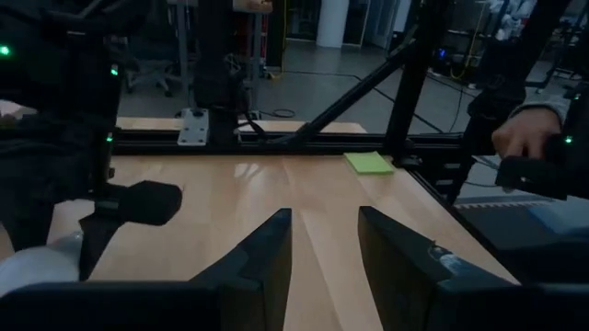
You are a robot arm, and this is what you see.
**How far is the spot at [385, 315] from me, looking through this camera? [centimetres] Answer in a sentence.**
The distance between the lens and the spot at [385, 315] is 8.2cm.

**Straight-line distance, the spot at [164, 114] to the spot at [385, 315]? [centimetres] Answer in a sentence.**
Taking depth into account, the spot at [164, 114] and the spot at [385, 315] are 264.0cm apart.

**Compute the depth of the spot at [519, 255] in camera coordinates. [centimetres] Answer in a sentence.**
The z-distance from the camera to the spot at [519, 255] is 43.6cm.

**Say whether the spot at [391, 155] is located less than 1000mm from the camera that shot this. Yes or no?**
Yes

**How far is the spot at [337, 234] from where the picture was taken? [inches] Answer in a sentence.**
The distance from the camera to the spot at [337, 234] is 16.0in.

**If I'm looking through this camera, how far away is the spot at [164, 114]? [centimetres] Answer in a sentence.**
The camera is separated from the spot at [164, 114] by 242.9cm.

